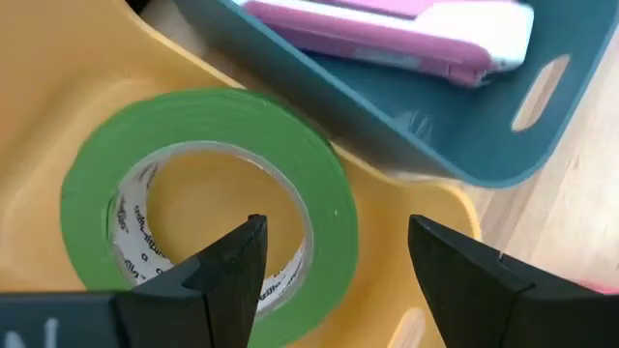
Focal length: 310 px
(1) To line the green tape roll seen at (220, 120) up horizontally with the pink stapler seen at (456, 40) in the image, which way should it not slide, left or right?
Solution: left
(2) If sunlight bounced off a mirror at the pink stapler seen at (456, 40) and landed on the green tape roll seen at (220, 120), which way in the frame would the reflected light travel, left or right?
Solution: left
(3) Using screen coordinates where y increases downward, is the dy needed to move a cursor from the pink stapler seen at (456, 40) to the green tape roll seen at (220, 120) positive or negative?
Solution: positive
